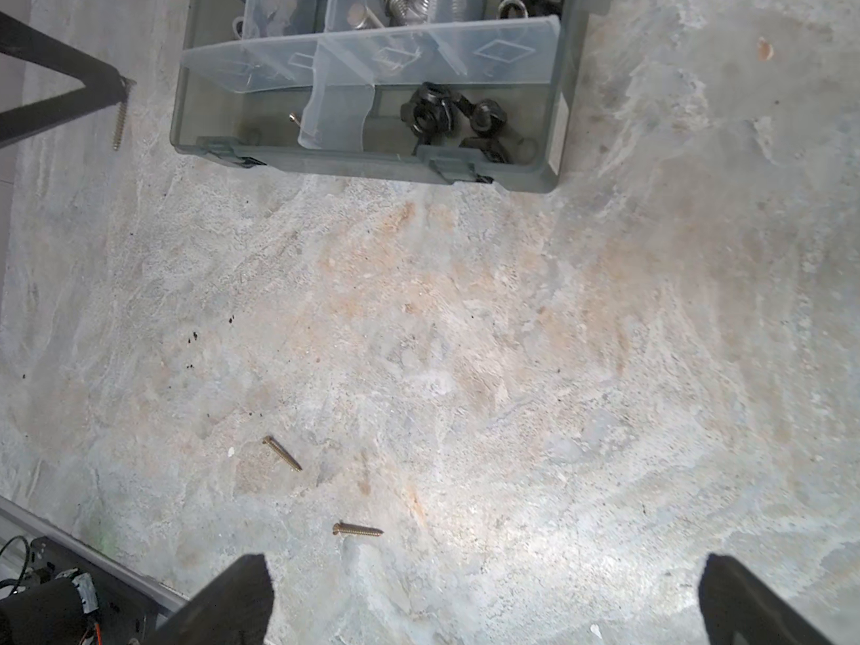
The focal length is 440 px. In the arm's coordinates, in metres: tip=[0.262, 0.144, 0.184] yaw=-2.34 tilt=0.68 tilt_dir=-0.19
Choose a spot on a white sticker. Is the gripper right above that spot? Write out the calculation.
White sticker: pixel (563, 108)
Where the gripper would land: (601, 448)
Error right in the image: about -0.009 m
Error up in the image: about 0.171 m
Image right, in the arm's axes = (cos(yaw), sin(yaw)) = (cos(-2.34), sin(-2.34)) = (-0.696, -0.718)
Image up, in the arm's axes = (-sin(yaw), cos(yaw)) = (0.718, -0.696)
Move = error right * image right + error up * image up = -0.009 * (-0.696, -0.718) + 0.171 * (0.718, -0.696) = (0.129, -0.113) m
Target = tip + move = (0.262, 0.144) + (0.129, -0.113) = (0.391, 0.031) m
Distance to move = sqrt(0.129^2 + (-0.113)^2) = 0.171 m
Lined up (within 0.02 m)? 0.171 >= 0.02, so no
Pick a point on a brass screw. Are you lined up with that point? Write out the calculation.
Brass screw: pixel (340, 526)
Where the gripper would land: (601, 448)
Error right in the image: about -0.187 m
Error up in the image: about -0.063 m
Image right, in the arm's axes = (cos(yaw), sin(yaw)) = (cos(-2.34), sin(-2.34)) = (-0.696, -0.718)
Image up, in the arm's axes = (-sin(yaw), cos(yaw)) = (0.718, -0.696)
Move = error right * image right + error up * image up = -0.187 * (-0.696, -0.718) + (-0.063) * (0.718, -0.696) = (0.085, 0.178) m
Target = tip + move = (0.262, 0.144) + (0.085, 0.178) = (0.347, 0.322) m
Distance to move = sqrt(0.085^2 + 0.178^2) = 0.197 m
Lined up (within 0.02 m)? 0.197 >= 0.02, so no
